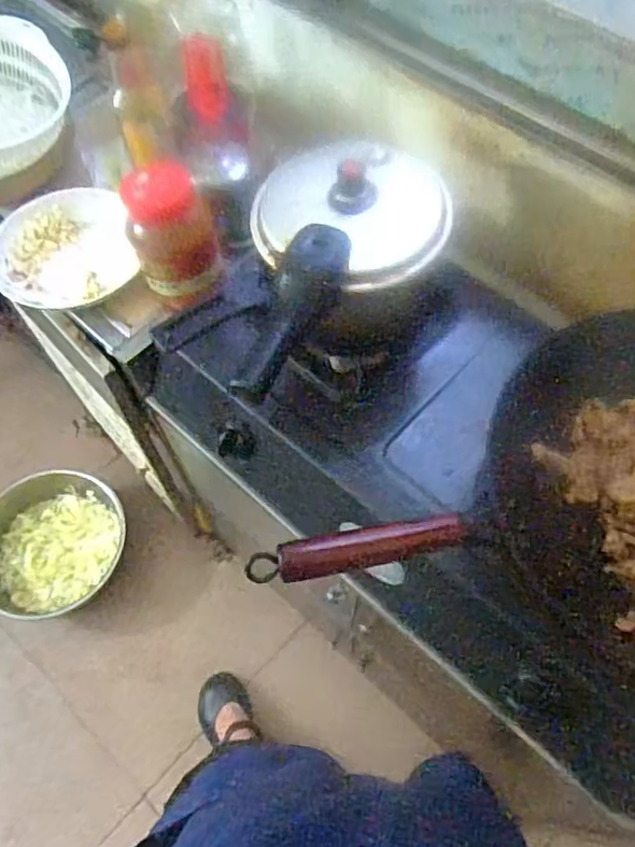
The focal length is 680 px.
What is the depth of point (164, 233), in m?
0.759
